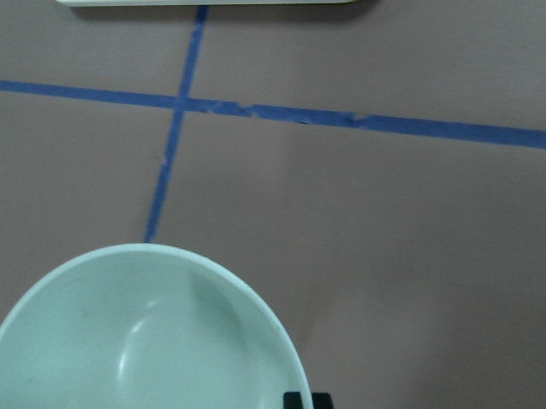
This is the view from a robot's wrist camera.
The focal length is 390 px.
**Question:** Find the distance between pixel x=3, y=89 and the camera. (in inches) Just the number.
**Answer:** 14.3

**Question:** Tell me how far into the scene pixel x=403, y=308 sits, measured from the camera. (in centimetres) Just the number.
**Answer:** 21.7

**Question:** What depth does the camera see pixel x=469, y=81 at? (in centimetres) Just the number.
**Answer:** 22.4

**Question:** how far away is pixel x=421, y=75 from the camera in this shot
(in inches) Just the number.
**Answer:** 9.2

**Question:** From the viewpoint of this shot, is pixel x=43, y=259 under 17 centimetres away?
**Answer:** no

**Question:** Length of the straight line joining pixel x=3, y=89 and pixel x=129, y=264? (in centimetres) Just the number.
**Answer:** 29.6

